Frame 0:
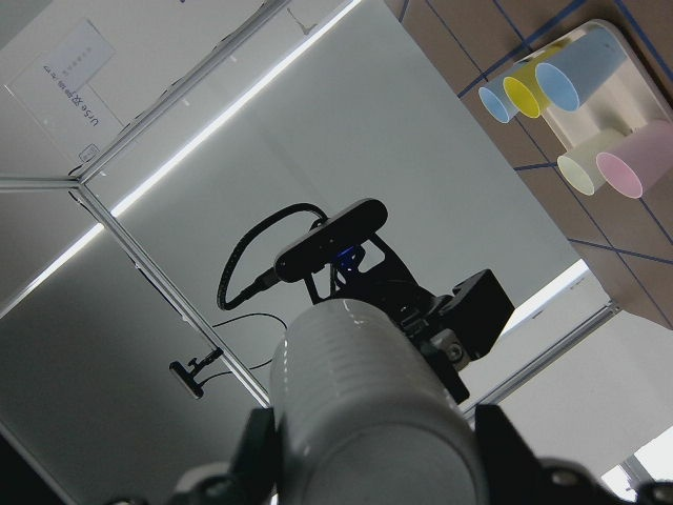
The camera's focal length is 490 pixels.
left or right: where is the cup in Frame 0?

Right.

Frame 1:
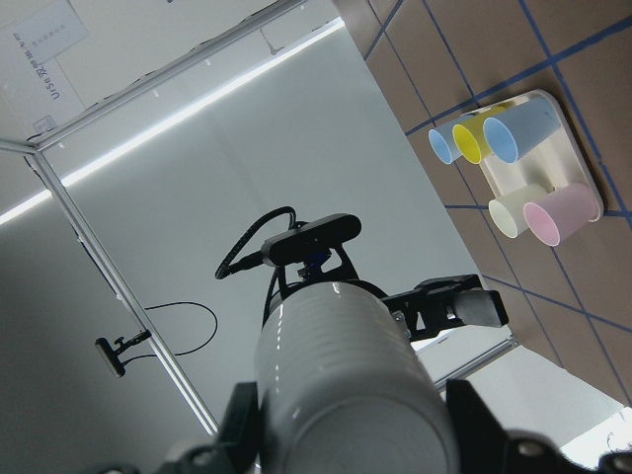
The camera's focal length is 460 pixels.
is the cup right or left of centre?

Right.

